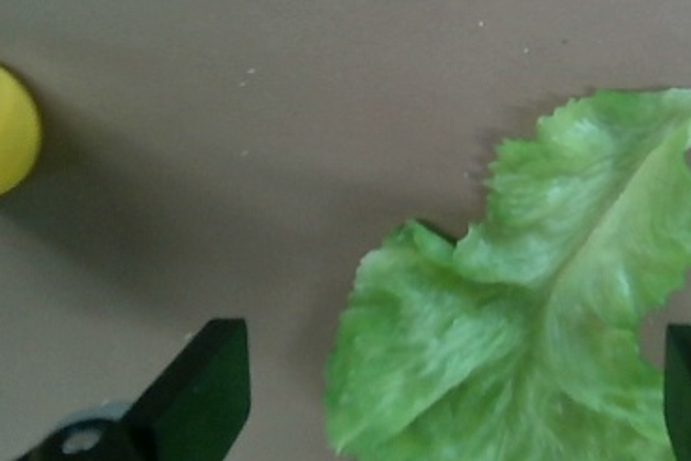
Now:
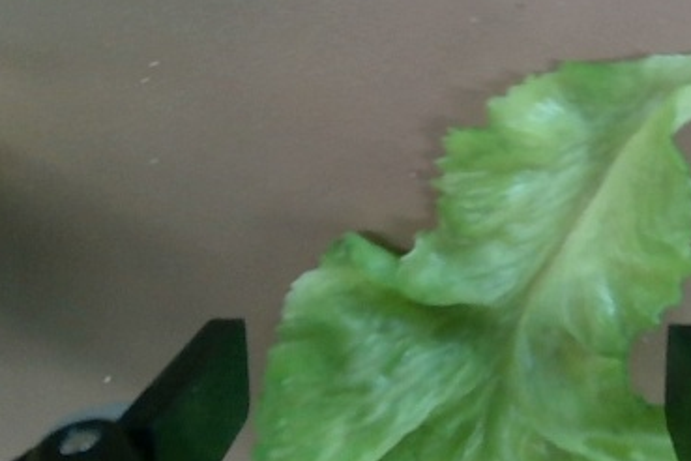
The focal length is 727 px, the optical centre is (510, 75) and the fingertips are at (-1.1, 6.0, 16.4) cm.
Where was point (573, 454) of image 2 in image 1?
[588, 409]
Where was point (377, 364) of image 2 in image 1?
[431, 328]
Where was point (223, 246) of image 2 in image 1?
[302, 226]
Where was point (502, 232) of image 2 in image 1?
[539, 226]
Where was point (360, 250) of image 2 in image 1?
[419, 234]
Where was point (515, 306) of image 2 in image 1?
[546, 286]
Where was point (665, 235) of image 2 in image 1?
[674, 233]
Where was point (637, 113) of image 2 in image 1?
[655, 134]
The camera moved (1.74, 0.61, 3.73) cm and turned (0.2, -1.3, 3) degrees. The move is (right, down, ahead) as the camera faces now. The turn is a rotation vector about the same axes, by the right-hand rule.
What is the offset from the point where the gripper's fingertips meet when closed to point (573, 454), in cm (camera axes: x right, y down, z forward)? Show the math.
Match in image 1: (588, 409)
Lens distortion: small
Corrected for the turn = (588, 409) rotated by (-0.2, 1.3, -3) degrees = (622, 408)
Parallax in x = 622 - 573 = 49 px
Pixels from centre = 622 - 510 = 112 px
Depth = (focal length * move right - pixels from centre * move ahead) / parallax = (727 * 1.74 - 112 * 3.73) / 49 = (1264.98 - 417.76) / 49 = 847.22 / 49 = 17.3 cm
Right of the camera = (x - centre x) * depth / focal length = (573 - 510) * 17.3 / 727 = 1.5 cm
Down from the camera = (y - centre y) * depth / focal length = (454 - 75) * 17.3 / 727 = 9.0 cm
From the fingertips = (right, down, depth) - fingertips = (1.5, 9.0, 17.3) - (-1.1, 6.0, 16.4) = (2.6, 3.0, 0.9) cm
Is that point where the fingertips would close? no
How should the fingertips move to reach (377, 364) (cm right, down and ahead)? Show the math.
Match in image 1: (431, 328)
Lens distortion: small
Corrected for the turn = (431, 328) rotated by (-0.2, 1.3, -3) degrees = (461, 334)
Parallax in x = 461 - 377 = 84 px
Pixels from centre = 461 - 510 = -49 px
Depth = (focal length * move right - pixels from centre * move ahead) / parallax = (727 * 1.74 - (-49) * 3.73) / 84 = (1264.98 - (-182.77)) / 84 = 1447.75 / 84 = 17.2 cm
Right of the camera = (x - centre x) * depth / focal length = (377 - 510) * 17.2 / 727 = -3.1 cm
Down from the camera = (y - centre y) * depth / focal length = (364 - 75) * 17.2 / 727 = 6.8 cm
From the fingertips = (right, down, depth) - fingertips = (-3.1, 6.8, 17.2) - (-1.1, 6.0, 16.4) = (-2.0, 0.8, 0.8) cm
Is that point where the fingertips would close? maybe
